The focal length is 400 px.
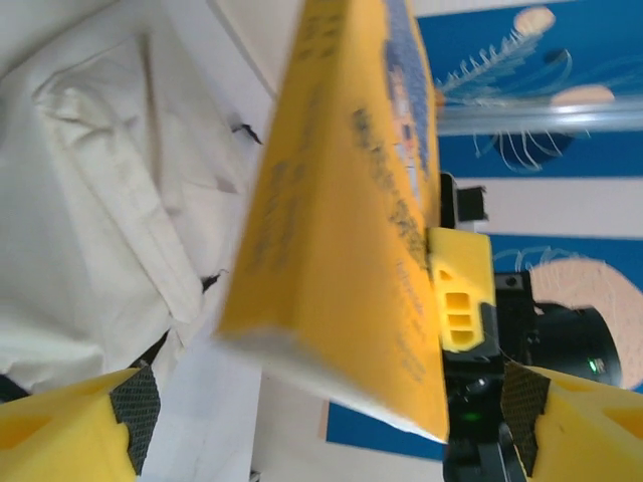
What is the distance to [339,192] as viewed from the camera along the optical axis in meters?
0.07

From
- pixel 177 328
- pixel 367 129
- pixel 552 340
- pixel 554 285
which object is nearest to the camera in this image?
pixel 367 129

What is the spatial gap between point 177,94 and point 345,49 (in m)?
0.36

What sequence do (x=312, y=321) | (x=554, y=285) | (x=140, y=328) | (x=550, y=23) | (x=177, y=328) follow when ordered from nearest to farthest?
(x=312, y=321) → (x=140, y=328) → (x=177, y=328) → (x=550, y=23) → (x=554, y=285)

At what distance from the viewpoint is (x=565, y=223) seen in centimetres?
72.0

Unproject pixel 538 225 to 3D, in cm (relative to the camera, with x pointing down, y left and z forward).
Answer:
(-2.8, -40.3, 73.3)

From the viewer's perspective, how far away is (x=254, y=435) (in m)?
0.78

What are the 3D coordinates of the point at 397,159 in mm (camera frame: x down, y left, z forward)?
(-25, -23, 120)

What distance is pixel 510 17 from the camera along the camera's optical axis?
553 mm

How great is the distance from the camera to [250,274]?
59 millimetres

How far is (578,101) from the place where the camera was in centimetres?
72.5

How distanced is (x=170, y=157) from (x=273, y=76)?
0.44 metres

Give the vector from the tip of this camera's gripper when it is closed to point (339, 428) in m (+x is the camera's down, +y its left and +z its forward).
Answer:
(0.320, -0.031, 0.649)

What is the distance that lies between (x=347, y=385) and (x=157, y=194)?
11.63 inches

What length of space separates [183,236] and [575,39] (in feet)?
2.04

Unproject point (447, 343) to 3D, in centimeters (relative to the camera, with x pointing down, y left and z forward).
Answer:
(4.9, -6.0, 18.8)

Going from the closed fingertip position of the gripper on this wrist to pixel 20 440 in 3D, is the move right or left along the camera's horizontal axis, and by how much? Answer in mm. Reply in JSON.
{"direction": "left", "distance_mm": 52}

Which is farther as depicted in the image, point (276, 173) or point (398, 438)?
point (398, 438)

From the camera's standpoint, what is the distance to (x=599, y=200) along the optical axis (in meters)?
0.71

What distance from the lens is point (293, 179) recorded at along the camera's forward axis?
0.07 meters

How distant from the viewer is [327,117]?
0.230 feet

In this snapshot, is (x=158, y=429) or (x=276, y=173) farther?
(x=158, y=429)

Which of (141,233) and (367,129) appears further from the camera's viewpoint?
(141,233)

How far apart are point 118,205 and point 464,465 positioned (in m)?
0.32

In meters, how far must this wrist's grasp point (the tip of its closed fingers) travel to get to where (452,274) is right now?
0.09

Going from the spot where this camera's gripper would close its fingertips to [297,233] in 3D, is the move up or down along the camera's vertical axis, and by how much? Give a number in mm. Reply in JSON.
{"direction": "up", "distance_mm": 36}

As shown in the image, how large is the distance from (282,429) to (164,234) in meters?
0.58
